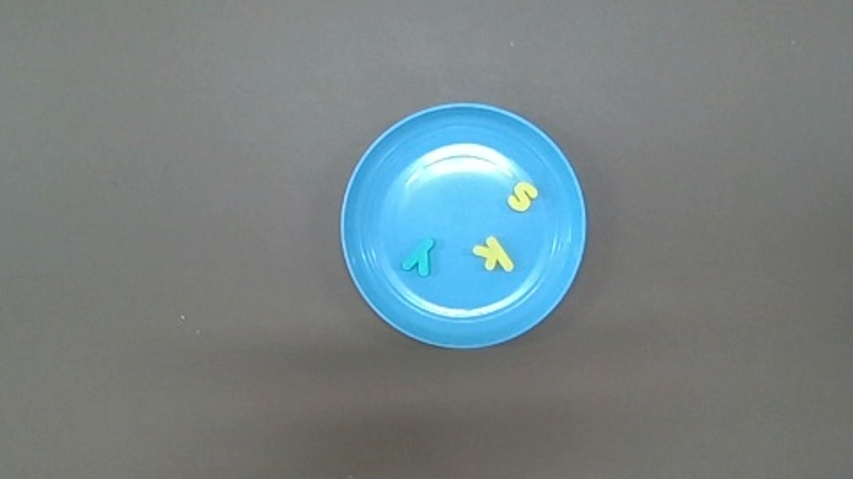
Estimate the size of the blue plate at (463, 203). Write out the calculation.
Actual span: about 19.6 cm
Opposite edges: (341, 226), (584, 226)
Span in the image = 584 - 341 = 243 px
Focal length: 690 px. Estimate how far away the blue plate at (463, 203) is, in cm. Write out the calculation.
Distance from the camera = focal length * actual span / span in the image = 690 * 19.6 / 243 = 55.7 cm
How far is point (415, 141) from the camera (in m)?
0.559
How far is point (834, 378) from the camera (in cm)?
59.4
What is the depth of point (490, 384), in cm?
59.5
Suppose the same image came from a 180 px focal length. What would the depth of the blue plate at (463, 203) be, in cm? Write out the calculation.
Distance from the camera = focal length * actual span / span in the image = 180 * 19.6 / 243 = 14.5 cm
